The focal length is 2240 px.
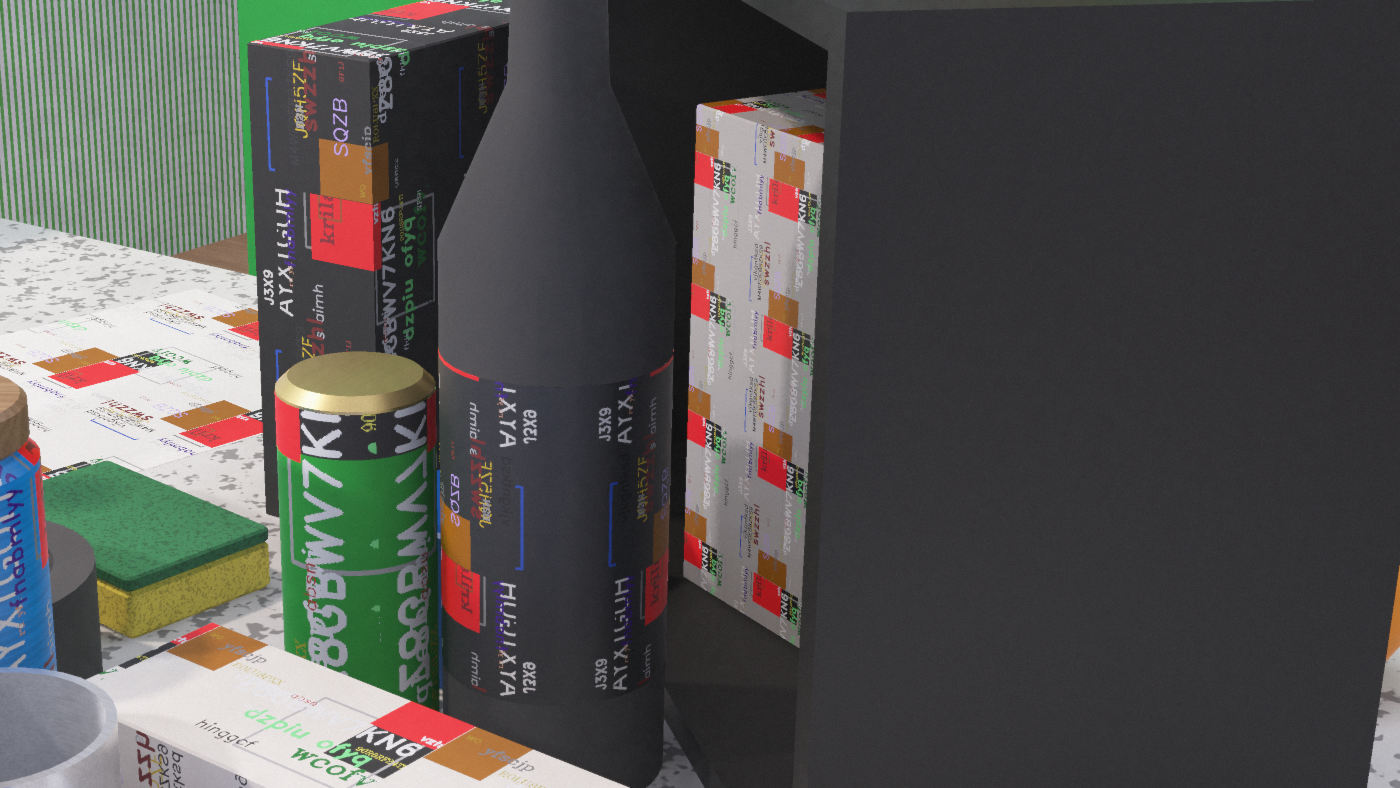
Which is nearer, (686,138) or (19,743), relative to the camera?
(19,743)

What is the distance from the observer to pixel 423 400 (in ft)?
2.421

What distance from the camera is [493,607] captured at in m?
0.722

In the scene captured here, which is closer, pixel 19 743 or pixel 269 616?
pixel 19 743

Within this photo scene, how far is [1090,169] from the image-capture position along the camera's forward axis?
61.1 centimetres

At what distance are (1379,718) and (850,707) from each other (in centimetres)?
27.2

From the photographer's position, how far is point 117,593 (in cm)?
85.0

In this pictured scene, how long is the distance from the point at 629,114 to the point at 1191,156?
0.398m

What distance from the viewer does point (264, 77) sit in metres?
0.902

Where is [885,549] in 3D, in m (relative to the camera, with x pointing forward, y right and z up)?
(0.633, 0.052, -0.044)

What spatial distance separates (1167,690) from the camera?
0.678 metres

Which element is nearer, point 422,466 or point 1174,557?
point 1174,557

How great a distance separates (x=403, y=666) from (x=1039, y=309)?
0.266 meters

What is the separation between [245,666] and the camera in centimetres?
68.6

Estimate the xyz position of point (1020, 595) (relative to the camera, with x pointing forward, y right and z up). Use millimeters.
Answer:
(652, 93, -58)

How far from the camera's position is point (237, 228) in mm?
4496

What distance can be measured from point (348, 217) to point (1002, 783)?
0.376m
